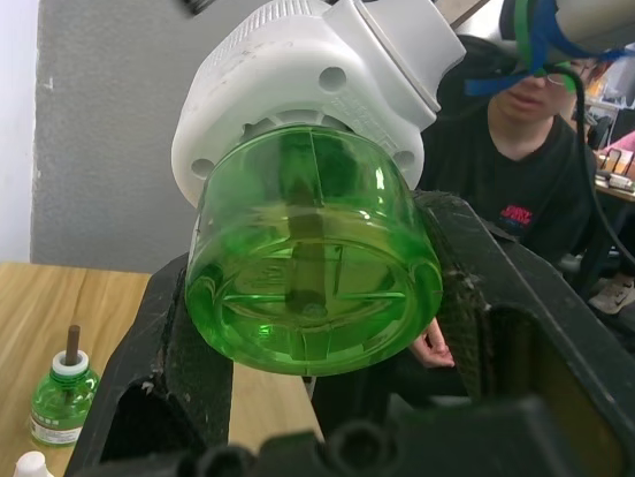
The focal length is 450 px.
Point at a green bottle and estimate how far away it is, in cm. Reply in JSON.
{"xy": [64, 392], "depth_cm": 26.1}
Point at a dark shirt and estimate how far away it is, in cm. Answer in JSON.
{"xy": [533, 196], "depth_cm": 103.1}
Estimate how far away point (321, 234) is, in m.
0.067
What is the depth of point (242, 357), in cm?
7.8
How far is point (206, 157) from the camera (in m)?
0.102
